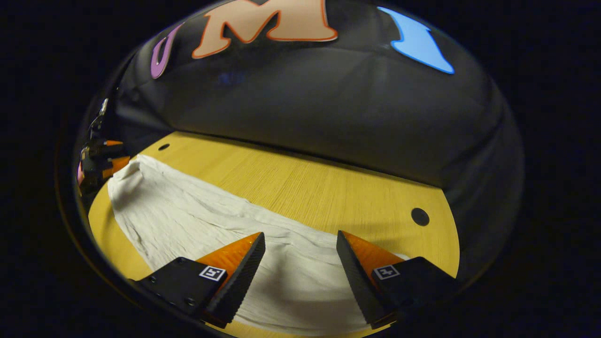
**How far is the wooden table @ (305, 183) from me, looking through this camera?
[A] 30.5cm
[B] 137.5cm
[C] 291.9cm
[D] 64.8cm**
[A]

**Can you tell me which is farther away, pixel (354, 74) or pixel (227, 238)?
[A] pixel (227, 238)
[B] pixel (354, 74)**
[B]

**Let me check the distance from pixel (352, 189) to the wooden table @ (305, 183).
[A] 5.5cm
[B] 10.1cm**
[B]

**Report the depth value at pixel (272, 213).
[A] 16.4cm
[B] 32.3cm
[C] 23.0cm
[D] 11.7cm**
[C]

**Need to know the nearer one: pixel (265, 257) or pixel (270, 156).
[A] pixel (265, 257)
[B] pixel (270, 156)**
[A]

